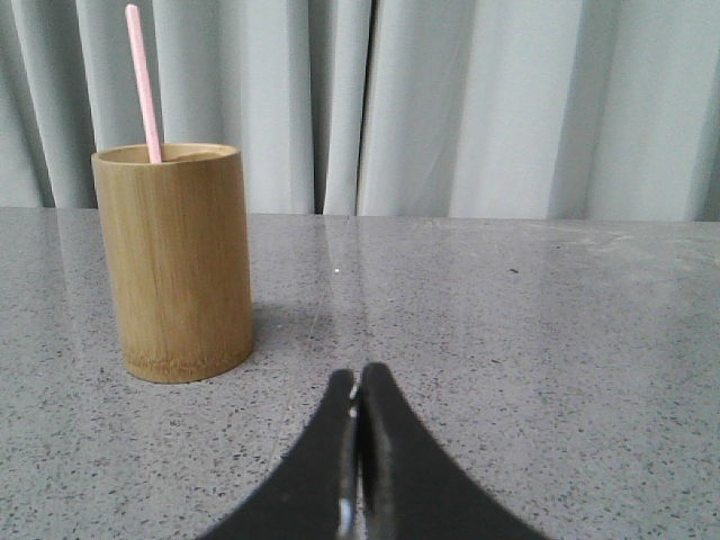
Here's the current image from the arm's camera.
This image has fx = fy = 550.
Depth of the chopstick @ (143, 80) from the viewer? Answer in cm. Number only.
34.2
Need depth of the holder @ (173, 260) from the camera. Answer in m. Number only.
0.298
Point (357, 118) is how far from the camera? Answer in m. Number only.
0.661
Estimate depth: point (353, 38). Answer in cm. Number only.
62.9
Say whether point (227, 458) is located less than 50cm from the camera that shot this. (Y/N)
Y
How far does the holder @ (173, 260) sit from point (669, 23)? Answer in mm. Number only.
599
